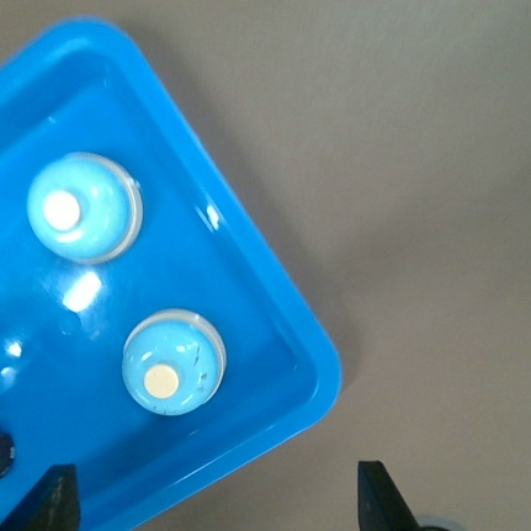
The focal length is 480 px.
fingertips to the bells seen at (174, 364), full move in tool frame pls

Left: 3.1 centimetres / up: 0.9 centimetres / forward: 11.3 centimetres

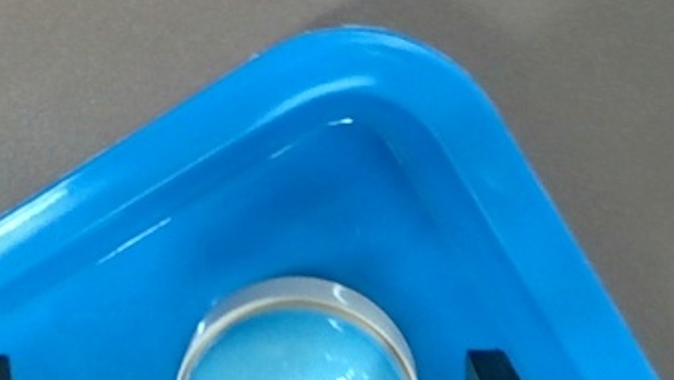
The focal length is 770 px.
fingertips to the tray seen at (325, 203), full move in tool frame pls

Right: 2.1 centimetres / up: 2.4 centimetres / forward: 4.2 centimetres

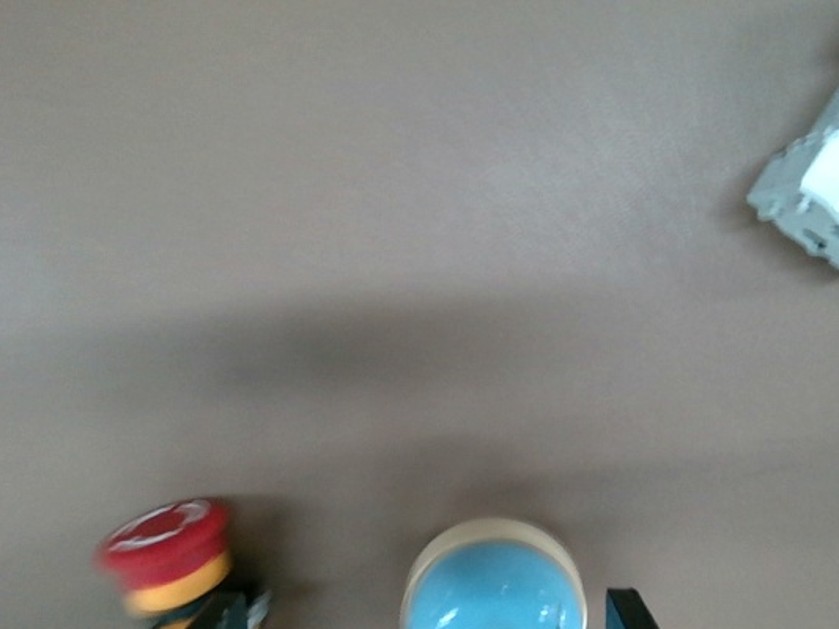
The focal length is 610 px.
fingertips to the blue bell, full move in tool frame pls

Right: 1.9 centimetres / down: 1.5 centimetres / forward: 1.8 centimetres

